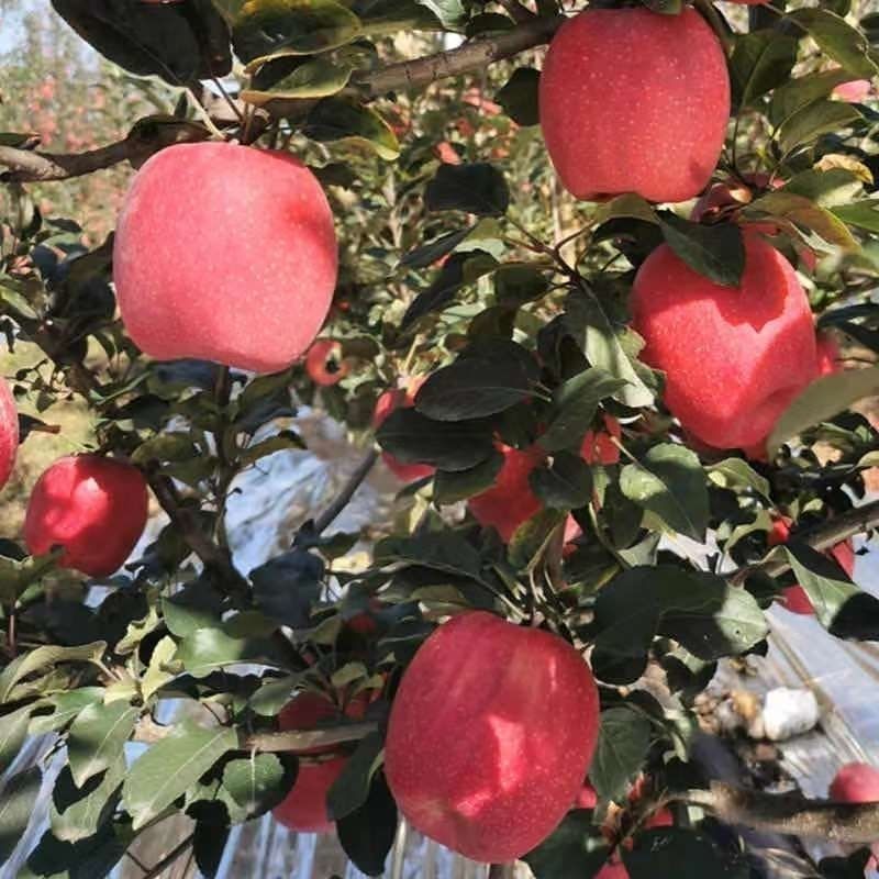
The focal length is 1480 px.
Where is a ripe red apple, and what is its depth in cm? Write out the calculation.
Location: (490, 736)
Edges: (466, 855), (512, 624)
Span in the image = √((512 - 466)² + (855 - 624)²) = 236 px
Physical span ≈ 9.7 cm
Depth = focal length × physical span / span in the image = 1480 × 9.7 / 236 = 60.8 cm
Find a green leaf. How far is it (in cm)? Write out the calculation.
Location: (604, 347)
Edges: (570, 295), (643, 405)
Span in the image = √((643 - 570)² + (405 - 295)²) = 132 px
Physical span ≈ 5.2 cm
Depth = focal length × physical span / span in the image = 1480 × 5.2 / 132 = 58.3 cm
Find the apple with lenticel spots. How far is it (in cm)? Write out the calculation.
Location: (634, 104)
Edges: (634, 10), (634, 190)
Span in the image = 190 - 10 = 180 px
Physical span ≈ 6.8 cm
Depth = focal length × physical span / span in the image = 1480 × 6.8 / 180 = 55.9 cm
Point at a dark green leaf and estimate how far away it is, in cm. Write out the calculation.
Location: (173, 768)
Edges: (126, 808), (225, 726)
Span in the image = √((225 - 126)² + (808 - 726)²) = 129 px
Physical span ≈ 5.8 cm
Depth = focal length × physical span / span in the image = 1480 × 5.8 / 129 = 66.5 cm
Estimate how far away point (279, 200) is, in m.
0.567
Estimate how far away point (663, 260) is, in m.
0.599
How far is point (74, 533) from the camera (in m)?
0.871
